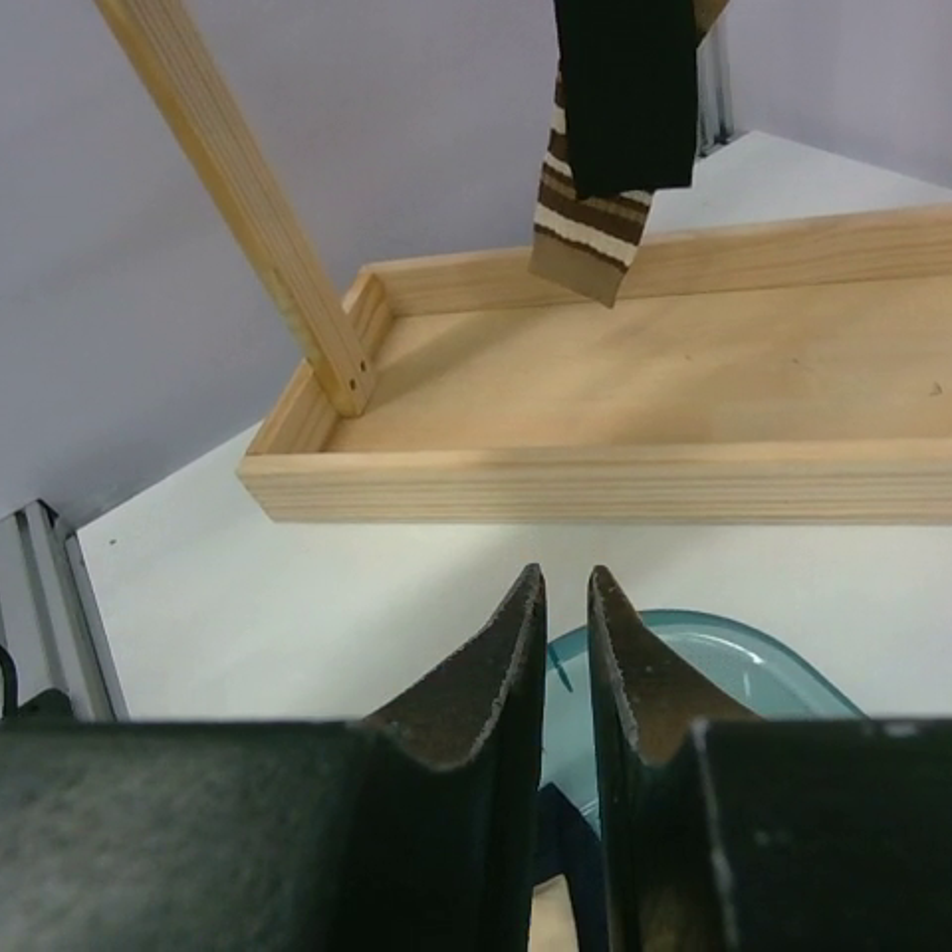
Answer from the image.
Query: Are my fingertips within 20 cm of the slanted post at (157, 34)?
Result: No
